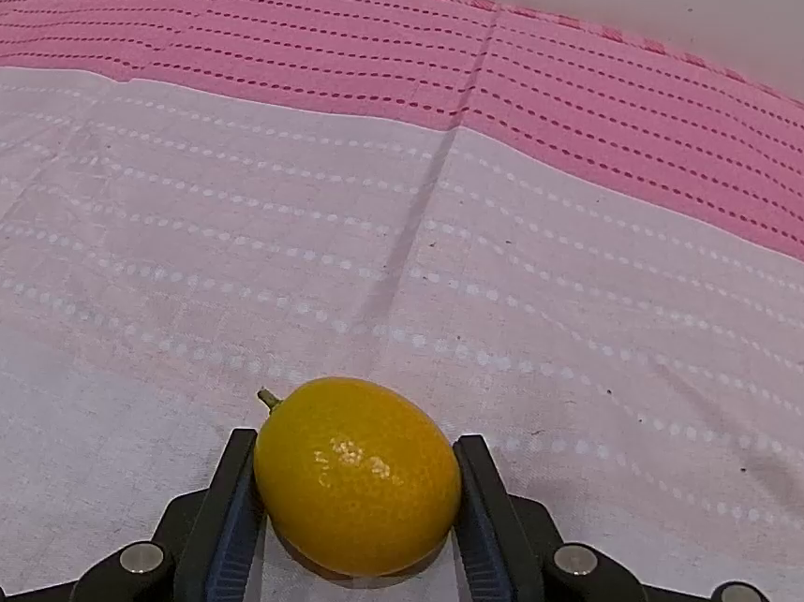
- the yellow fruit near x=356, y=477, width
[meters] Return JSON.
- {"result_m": 0.037}
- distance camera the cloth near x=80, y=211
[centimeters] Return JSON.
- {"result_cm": 17.5}
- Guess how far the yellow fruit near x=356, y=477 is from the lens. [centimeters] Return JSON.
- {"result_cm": 9.4}
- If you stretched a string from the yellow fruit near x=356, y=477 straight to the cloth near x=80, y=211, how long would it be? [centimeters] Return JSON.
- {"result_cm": 13.5}
